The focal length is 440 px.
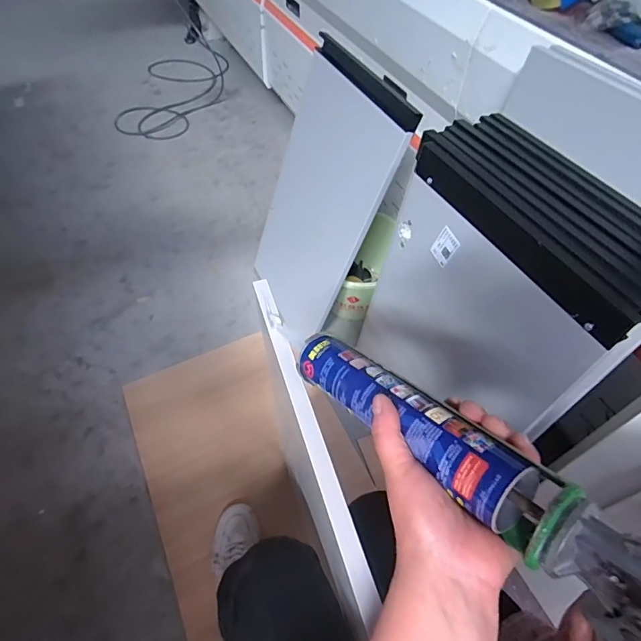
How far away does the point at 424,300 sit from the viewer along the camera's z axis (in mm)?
788

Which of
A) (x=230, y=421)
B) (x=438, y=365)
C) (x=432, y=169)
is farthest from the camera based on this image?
(x=230, y=421)

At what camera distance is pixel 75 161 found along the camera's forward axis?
76.27 inches

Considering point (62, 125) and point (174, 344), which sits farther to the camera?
point (62, 125)

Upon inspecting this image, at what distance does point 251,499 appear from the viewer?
3.433 ft

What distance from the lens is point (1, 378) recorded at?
1.240m

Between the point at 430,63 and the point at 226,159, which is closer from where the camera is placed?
the point at 430,63

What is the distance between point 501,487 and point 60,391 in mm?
1301

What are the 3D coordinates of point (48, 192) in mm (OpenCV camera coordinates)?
(-1116, -524, 1810)

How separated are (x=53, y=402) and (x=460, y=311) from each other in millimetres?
1124

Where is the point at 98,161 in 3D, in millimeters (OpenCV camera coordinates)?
(-973, -694, 1929)

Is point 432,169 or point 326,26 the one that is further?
point 326,26

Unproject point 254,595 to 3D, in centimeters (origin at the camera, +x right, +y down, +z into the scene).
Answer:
(-7.3, 30.6, 49.0)

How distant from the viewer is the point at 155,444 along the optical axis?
1092mm

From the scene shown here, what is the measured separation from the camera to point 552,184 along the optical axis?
0.632 m

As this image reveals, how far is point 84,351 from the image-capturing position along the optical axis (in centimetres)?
131.3

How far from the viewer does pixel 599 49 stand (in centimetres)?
67.7

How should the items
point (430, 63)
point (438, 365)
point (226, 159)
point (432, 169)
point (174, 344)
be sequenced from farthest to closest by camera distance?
point (226, 159) > point (174, 344) > point (430, 63) > point (438, 365) > point (432, 169)

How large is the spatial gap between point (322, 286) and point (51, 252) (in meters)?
1.033

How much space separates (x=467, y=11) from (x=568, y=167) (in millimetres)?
417

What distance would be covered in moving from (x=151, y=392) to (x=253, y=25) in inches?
62.92

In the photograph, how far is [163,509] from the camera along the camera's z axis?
1.029m

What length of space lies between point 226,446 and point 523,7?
110.0cm
